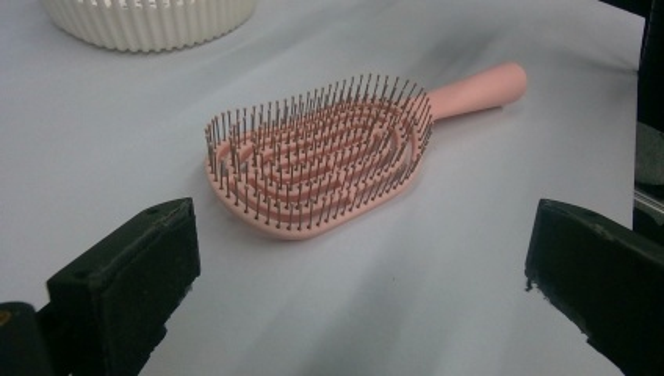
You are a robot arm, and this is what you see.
Please compute the straight-line distance between the brush at (313, 162) and the basket at (147, 21).
(A) 13.9 centimeters (B) 60.2 centimeters (C) 36.9 centimeters (D) 22.7 centimeters
(A)
how much farther is the basket at (147, 21) compared to the brush at (313, 162)
(A) 3.0 centimeters (B) 1.6 centimeters
(A)
What's the range from the camera to pixel (33, 18)?
(A) 23.0 centimeters (B) 12.2 centimeters
(A)
